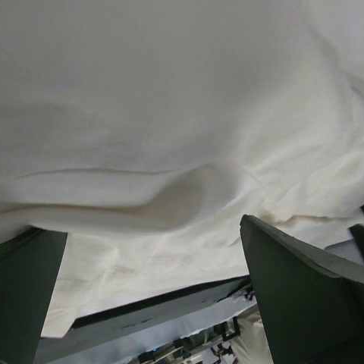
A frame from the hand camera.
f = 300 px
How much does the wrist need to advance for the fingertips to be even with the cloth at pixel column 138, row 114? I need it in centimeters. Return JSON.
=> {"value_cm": 0.7}
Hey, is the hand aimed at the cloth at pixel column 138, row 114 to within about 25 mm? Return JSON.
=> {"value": false}
